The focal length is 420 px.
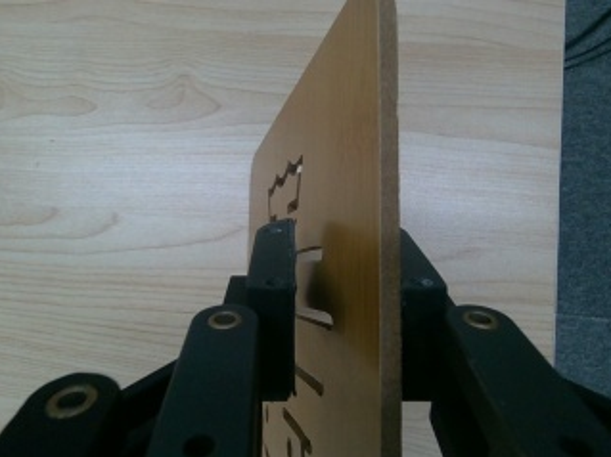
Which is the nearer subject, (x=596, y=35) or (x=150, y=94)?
(x=150, y=94)

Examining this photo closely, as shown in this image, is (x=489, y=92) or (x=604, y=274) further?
(x=604, y=274)

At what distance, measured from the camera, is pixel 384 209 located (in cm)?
6.8

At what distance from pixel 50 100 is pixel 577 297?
3.074 ft

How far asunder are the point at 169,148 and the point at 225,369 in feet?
0.56

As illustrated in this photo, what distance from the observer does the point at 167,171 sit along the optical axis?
210 mm

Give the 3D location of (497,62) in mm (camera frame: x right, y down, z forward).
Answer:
(95, -83, 209)

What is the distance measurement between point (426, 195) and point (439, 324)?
0.13 metres

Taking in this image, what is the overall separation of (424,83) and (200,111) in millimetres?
114

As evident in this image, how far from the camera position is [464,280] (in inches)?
7.75

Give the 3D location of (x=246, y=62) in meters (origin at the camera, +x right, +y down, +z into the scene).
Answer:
(-0.031, -0.086, 0.215)

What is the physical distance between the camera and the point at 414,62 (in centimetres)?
21.1

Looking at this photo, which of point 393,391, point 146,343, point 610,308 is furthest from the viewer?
point 610,308

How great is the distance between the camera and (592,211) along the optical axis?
2.794 ft

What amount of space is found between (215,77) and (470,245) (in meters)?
0.15

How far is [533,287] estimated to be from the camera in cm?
19.5

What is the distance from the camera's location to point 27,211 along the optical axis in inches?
8.29

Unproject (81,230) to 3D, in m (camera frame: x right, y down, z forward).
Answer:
(-0.115, 0.001, 0.208)

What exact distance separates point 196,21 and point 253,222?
0.379 ft

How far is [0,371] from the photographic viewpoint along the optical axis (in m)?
0.20

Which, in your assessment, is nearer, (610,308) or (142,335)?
(142,335)

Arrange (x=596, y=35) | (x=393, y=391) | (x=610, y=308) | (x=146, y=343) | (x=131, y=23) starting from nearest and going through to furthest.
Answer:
(x=393, y=391)
(x=146, y=343)
(x=131, y=23)
(x=610, y=308)
(x=596, y=35)

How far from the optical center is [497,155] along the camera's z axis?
203mm
